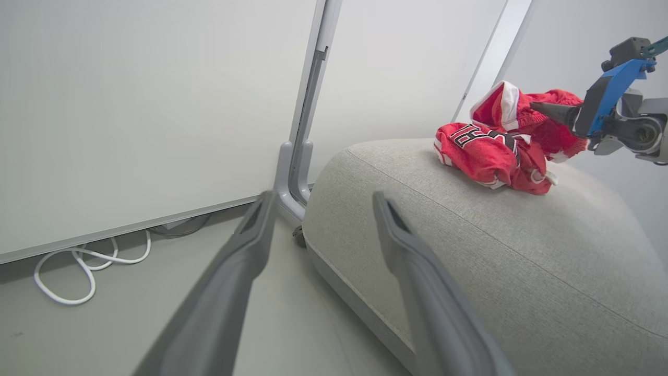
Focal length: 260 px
The distance between the lens and the spot at (436, 226) is 0.353 metres.
The camera is separated from the spot at (403, 131) by 1.140 metres.
The distance from the spot at (115, 324) to the spot at (310, 110) is 0.617 metres.
